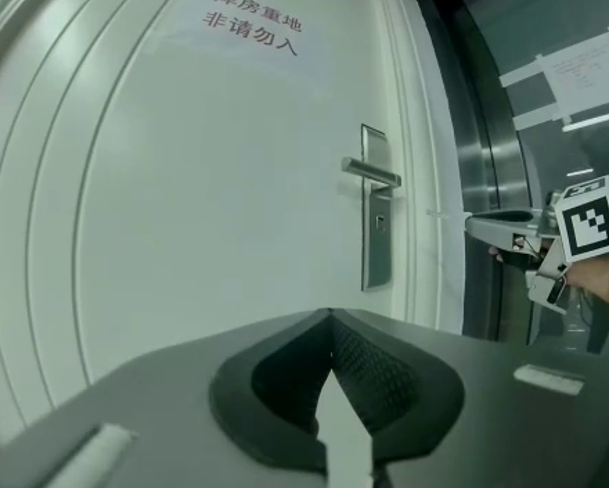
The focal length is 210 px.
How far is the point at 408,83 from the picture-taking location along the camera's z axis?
0.39 m

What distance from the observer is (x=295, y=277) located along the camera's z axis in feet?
1.05

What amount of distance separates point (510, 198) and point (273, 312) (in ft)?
2.40

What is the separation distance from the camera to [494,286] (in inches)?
17.90

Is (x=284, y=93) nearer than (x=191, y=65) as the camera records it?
No

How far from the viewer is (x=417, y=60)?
15.75 inches

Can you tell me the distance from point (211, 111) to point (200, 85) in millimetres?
49

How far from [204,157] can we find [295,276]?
0.21 metres

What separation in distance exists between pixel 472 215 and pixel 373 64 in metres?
0.45

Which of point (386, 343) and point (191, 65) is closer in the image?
point (386, 343)

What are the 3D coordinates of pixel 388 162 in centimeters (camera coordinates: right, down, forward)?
(18.0, -17.2, 40.1)

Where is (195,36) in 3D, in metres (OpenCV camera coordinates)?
(-0.194, -0.325, 0.224)

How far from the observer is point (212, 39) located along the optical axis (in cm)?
23.6

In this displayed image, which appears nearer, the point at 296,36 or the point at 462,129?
the point at 296,36

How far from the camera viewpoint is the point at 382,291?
0.40 m

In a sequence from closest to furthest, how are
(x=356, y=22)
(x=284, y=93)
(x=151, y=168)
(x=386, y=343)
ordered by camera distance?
(x=386, y=343) → (x=151, y=168) → (x=284, y=93) → (x=356, y=22)

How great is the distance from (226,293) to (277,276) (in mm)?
75

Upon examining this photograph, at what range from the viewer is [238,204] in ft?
0.92

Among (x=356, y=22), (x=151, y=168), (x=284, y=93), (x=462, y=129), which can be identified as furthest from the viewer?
(x=462, y=129)

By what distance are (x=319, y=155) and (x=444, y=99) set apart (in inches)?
22.64

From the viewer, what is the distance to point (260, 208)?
29.5 centimetres

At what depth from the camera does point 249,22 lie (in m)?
0.26

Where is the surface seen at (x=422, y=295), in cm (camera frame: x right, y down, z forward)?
(24.2, 11.6, 39.5)
